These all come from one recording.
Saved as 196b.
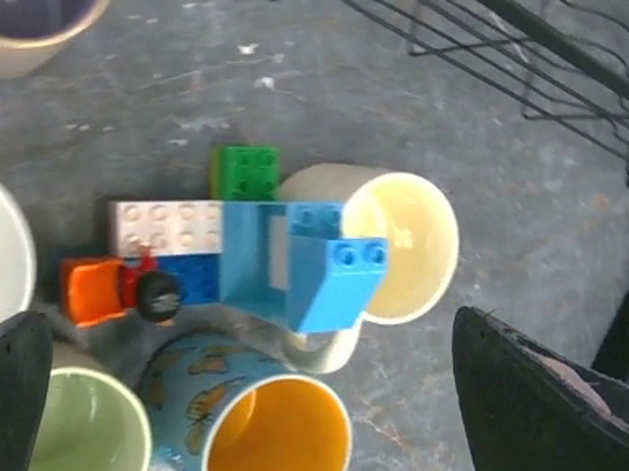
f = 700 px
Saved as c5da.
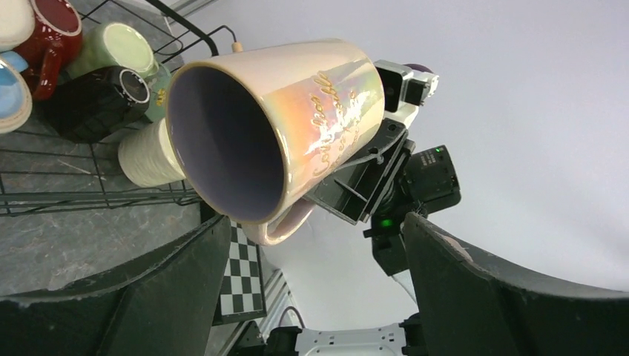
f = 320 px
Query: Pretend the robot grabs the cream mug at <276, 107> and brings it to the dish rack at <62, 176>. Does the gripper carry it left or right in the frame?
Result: Left.
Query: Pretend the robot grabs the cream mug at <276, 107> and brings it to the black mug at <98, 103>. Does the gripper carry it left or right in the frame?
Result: Left.
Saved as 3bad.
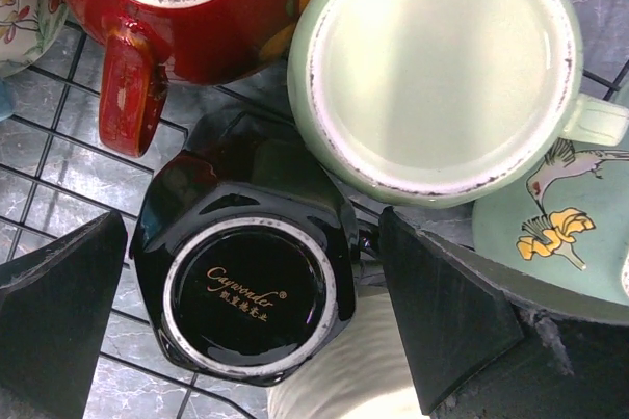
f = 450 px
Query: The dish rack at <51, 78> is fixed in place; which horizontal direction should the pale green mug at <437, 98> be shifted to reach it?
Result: Left.
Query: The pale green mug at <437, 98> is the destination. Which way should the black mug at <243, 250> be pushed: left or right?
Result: Right.
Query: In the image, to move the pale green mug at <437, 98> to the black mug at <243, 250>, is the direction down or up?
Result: Down.
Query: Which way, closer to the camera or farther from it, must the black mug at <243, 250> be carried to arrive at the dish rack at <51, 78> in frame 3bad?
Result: Farther.
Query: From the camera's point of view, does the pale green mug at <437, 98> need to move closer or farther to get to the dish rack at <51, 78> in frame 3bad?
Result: Farther.
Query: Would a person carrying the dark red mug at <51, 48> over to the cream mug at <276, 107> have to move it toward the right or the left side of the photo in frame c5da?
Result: Right.
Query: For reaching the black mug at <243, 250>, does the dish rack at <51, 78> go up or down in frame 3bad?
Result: Down.
